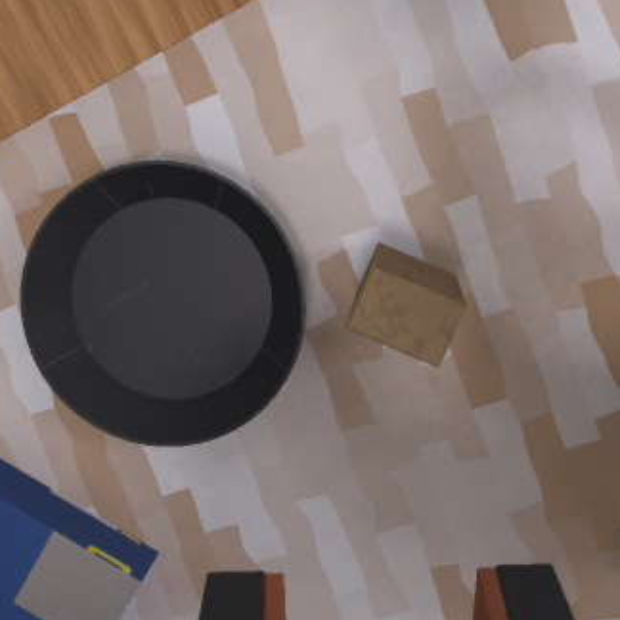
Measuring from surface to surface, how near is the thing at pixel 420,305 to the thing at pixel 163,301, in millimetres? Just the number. 12
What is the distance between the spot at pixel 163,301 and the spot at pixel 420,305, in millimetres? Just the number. 82
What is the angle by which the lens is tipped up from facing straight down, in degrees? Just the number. 11
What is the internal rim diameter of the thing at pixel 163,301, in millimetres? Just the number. 72
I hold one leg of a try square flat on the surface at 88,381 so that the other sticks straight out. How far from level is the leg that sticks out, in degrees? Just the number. 41
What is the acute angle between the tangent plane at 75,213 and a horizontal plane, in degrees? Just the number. 50
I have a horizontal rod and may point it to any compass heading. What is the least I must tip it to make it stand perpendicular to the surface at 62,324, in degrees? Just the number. 41
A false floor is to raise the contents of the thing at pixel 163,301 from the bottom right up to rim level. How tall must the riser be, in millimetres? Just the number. 11
